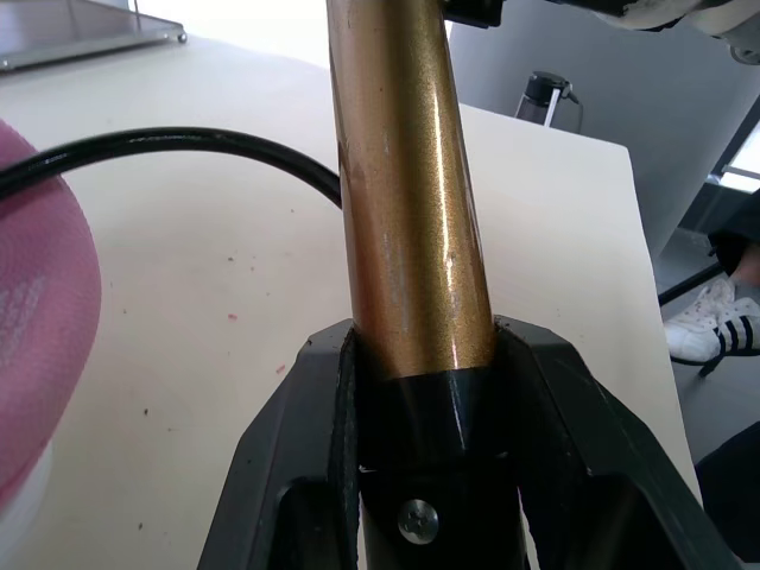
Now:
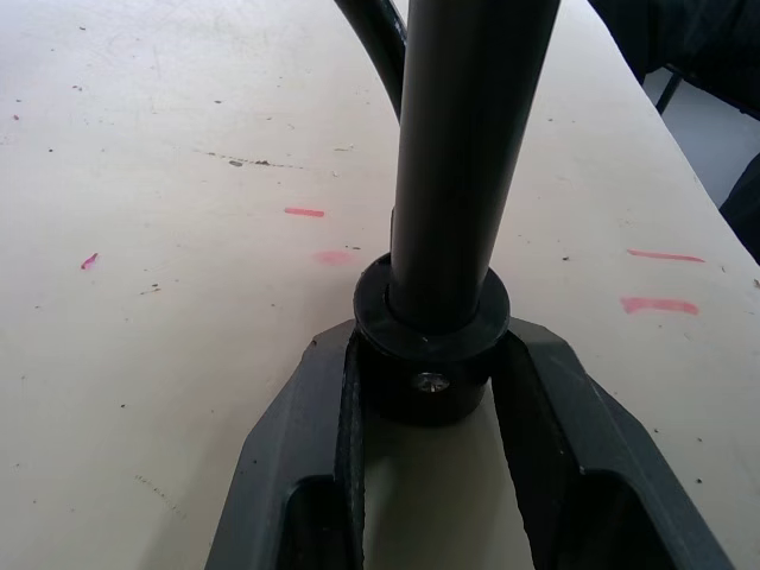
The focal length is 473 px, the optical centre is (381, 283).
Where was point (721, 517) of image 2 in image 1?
out of view
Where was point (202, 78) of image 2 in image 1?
hidden
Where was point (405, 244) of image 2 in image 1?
on the gripper
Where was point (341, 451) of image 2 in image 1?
on the gripper
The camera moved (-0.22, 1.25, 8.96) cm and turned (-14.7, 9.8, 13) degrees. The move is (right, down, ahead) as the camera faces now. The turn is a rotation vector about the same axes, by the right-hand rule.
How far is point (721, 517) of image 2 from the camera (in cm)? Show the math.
In image 1: out of view, so can't triangulate
Depth ≈ 8.9 cm
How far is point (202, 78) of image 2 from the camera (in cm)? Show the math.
In image 1: hidden, so can't triangulate
Depth ≈ 19.4 cm
